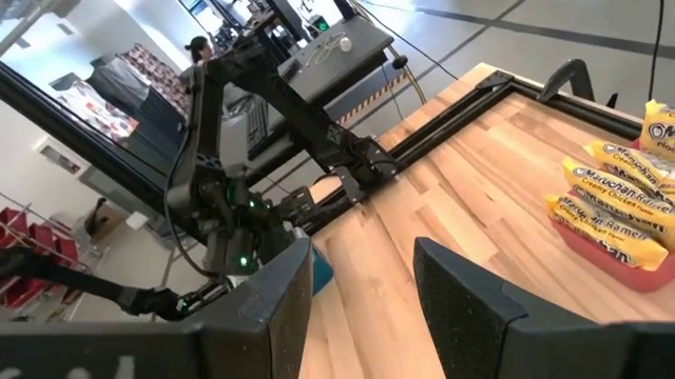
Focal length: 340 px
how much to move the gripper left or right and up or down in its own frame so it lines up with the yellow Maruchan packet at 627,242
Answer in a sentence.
Move 0.286m right and 0.113m down.
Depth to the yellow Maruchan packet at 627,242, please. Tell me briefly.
Looks like 0.344m.
